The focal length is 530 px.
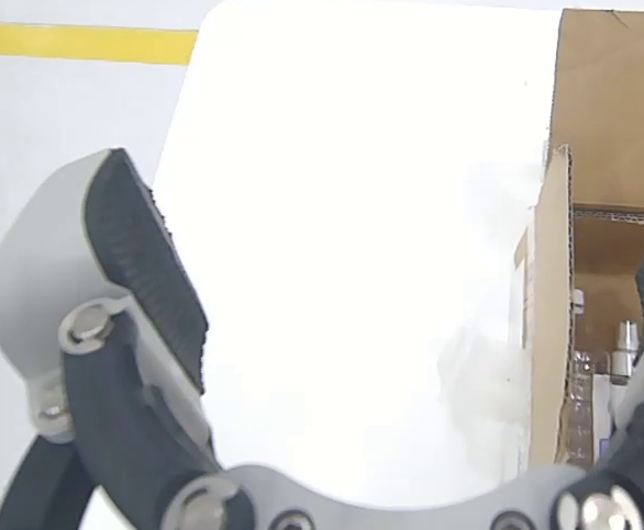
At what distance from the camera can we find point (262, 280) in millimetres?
518

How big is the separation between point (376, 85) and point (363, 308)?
0.228 meters

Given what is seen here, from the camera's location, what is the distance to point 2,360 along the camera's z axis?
4.144ft

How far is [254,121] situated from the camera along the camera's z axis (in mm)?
548

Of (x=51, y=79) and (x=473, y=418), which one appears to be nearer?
(x=473, y=418)

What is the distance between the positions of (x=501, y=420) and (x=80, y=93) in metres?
1.301

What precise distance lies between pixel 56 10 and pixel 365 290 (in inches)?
54.73

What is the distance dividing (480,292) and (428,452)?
0.462ft

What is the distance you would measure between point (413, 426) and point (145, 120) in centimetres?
108.7

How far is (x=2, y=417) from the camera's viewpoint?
123.9 cm

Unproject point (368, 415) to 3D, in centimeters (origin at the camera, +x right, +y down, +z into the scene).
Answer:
(4.1, 12.8, 47.7)

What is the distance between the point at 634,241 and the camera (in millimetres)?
353

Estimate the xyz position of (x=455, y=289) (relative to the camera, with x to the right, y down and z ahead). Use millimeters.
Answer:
(120, 23, 477)

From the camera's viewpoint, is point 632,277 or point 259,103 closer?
point 632,277

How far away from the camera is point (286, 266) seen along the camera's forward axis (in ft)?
1.689

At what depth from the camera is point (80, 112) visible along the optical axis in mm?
1340

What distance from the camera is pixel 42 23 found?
1421 mm

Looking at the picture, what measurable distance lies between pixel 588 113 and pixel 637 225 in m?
0.088

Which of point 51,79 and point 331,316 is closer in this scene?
point 331,316

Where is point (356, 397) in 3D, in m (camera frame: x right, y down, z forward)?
(0.031, 0.114, 0.482)

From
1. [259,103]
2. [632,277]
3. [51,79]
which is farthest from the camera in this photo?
[51,79]

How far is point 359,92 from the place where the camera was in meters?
0.529

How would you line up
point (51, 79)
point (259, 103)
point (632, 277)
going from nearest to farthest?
1. point (632, 277)
2. point (259, 103)
3. point (51, 79)
